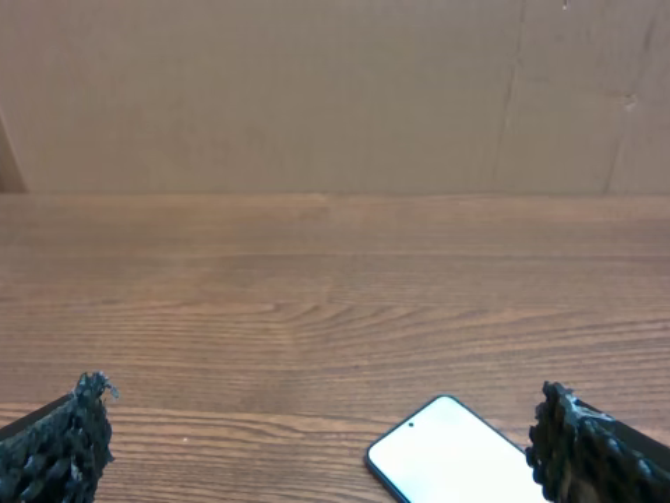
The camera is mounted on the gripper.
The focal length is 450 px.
pixel column 99, row 50 z distance from camera: 55.8 cm.
measured depth of the brown board wall at column 325, row 97: 56.7 cm.
pixel column 388, row 426 distance from viewpoint: 29.2 cm.
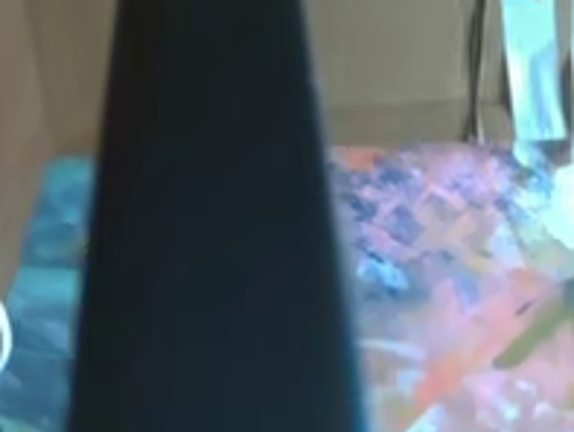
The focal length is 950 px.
the phone at column 222, row 214 z distance from camera: 6.5 cm.
measured depth of pixel column 479, row 39: 96.9 cm.
pixel column 53, row 48 distance from viewpoint: 93.7 cm.
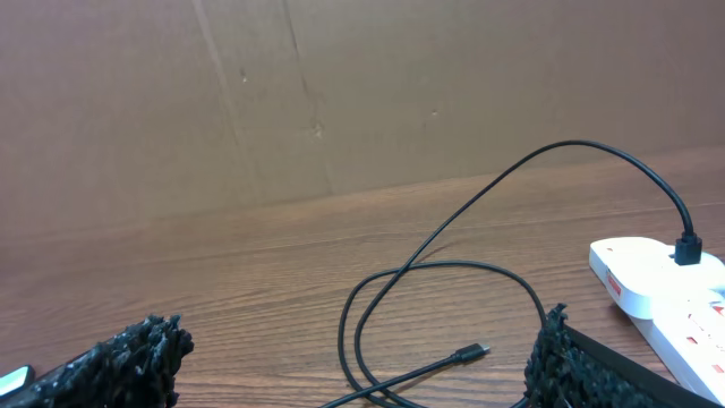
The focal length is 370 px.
pixel column 650, row 278 z distance from camera: 26.6 cm.
measured depth of pixel column 400, row 85: 56.5 cm.
the brown cardboard wall at column 363, row 92 distance from viewpoint: 57.8 cm.
